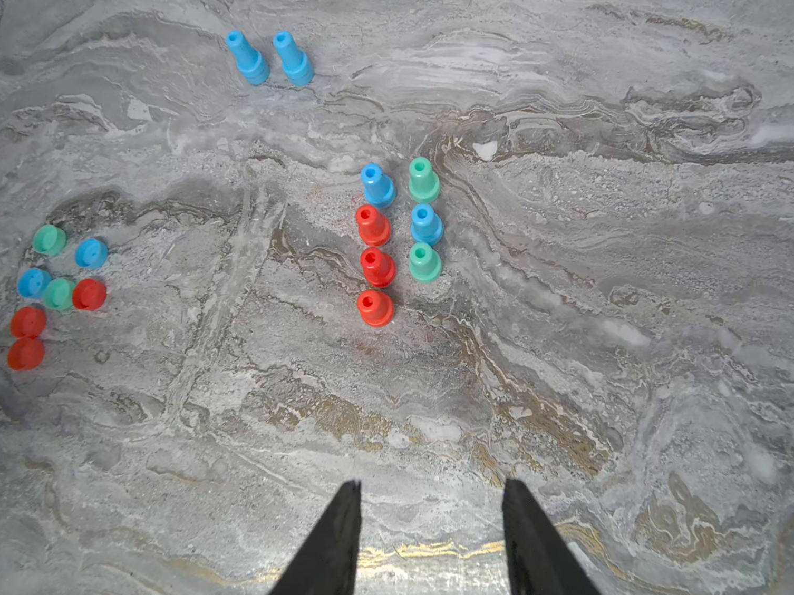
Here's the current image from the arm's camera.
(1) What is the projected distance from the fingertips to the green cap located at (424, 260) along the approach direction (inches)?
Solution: 7.1 inches.
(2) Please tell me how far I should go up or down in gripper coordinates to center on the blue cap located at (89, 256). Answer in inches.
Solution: Down: 0.9 inches.
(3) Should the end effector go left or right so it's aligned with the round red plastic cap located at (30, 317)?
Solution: Left.
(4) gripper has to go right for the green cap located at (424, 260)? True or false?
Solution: False.
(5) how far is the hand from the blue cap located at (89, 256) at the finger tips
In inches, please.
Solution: 15.8 inches.
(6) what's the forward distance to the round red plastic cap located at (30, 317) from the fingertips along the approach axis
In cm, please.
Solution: 21.2 centimeters.
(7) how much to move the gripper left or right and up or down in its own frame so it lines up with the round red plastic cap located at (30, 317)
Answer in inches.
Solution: Left: 14.4 inches, then down: 2.6 inches.
